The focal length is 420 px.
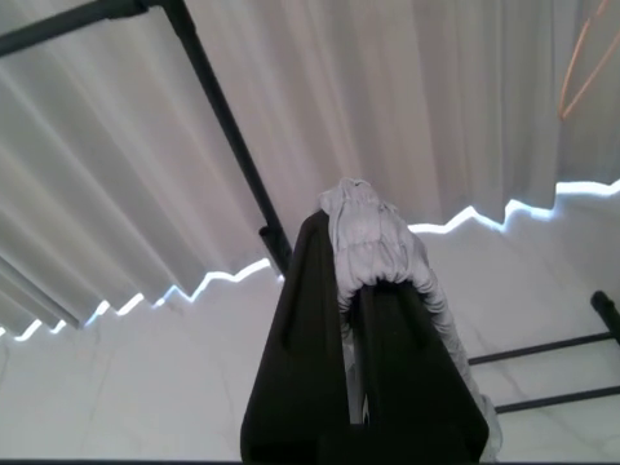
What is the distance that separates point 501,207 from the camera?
1474mm

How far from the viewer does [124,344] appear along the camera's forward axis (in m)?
1.606

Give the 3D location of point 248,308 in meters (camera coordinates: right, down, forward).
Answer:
(-0.230, 0.286, 1.567)

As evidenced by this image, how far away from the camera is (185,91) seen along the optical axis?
1.173 metres

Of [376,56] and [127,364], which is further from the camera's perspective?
[127,364]

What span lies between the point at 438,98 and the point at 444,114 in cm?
6.1

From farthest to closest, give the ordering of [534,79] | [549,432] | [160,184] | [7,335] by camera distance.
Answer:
1. [7,335]
2. [160,184]
3. [534,79]
4. [549,432]

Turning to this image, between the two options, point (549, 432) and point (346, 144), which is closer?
point (549, 432)

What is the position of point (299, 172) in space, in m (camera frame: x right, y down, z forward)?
(-0.037, -0.201, 1.409)

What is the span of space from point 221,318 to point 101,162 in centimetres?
69.0

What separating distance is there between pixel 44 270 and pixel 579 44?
1.911 m

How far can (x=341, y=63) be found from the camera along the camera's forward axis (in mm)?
1170

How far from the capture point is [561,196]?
4.985ft

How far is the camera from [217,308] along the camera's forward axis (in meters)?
1.607

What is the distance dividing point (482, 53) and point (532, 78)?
7.12 inches

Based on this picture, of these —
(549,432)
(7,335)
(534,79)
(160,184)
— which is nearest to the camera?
(549,432)

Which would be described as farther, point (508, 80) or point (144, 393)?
point (144, 393)

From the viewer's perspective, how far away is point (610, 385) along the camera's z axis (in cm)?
106.0

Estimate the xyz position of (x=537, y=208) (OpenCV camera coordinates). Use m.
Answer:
(0.815, -0.085, 1.503)

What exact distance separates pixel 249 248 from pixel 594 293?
1.146 metres

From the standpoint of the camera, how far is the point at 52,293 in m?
1.629

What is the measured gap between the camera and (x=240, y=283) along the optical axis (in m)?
1.667

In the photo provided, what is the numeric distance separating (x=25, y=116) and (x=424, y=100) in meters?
1.177
